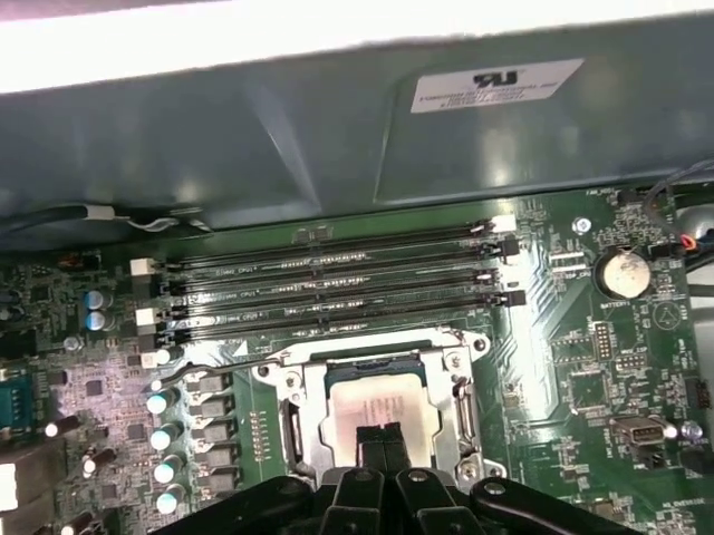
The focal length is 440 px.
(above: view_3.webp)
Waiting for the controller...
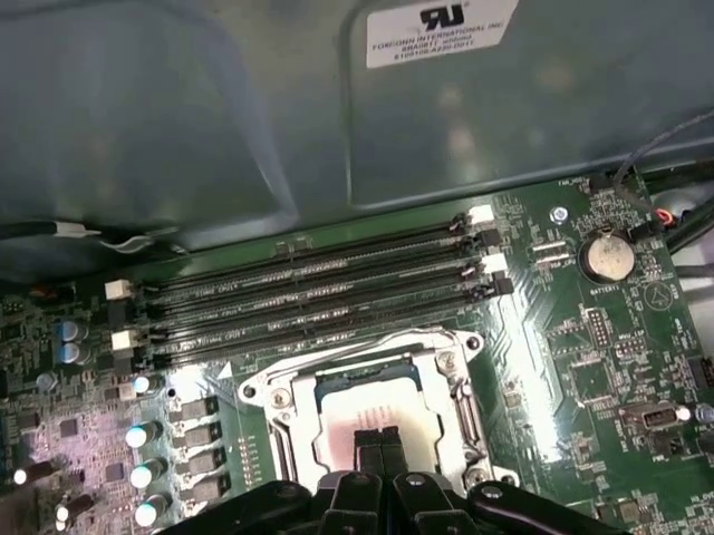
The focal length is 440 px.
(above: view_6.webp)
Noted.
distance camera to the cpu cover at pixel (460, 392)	17.7 cm
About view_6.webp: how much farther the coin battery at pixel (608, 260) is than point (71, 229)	3.8 cm
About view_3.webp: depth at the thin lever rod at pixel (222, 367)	19.1 cm
